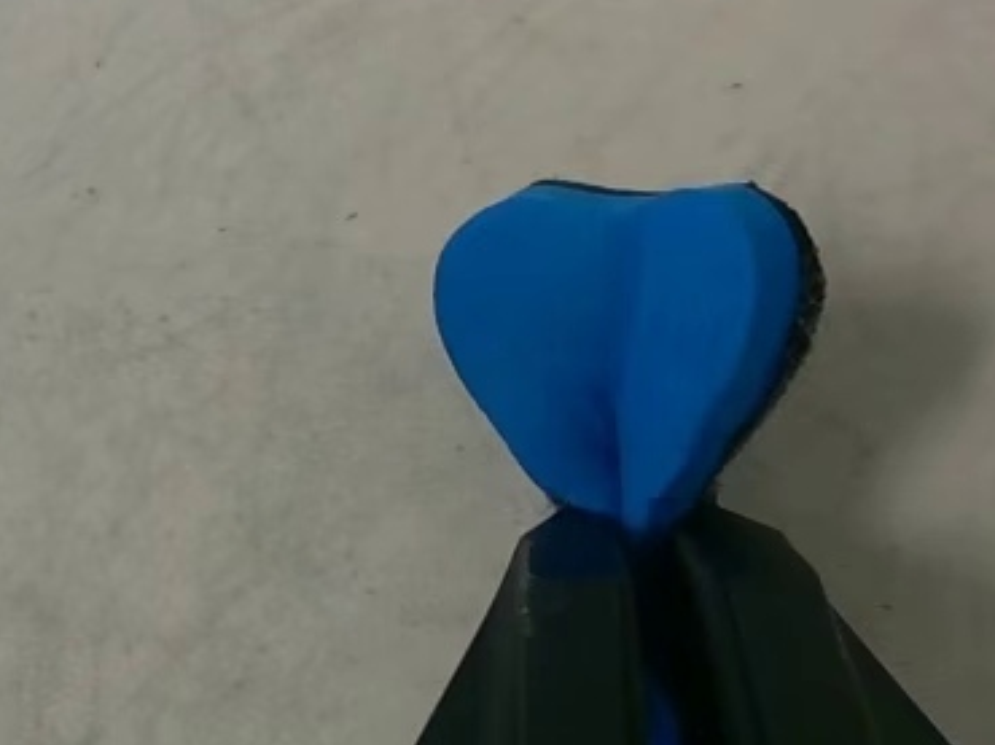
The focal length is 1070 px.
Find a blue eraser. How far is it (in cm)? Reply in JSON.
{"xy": [627, 340], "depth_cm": 9.2}
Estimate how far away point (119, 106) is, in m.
0.167
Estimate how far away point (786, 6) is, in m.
0.140
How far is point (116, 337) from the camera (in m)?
0.152
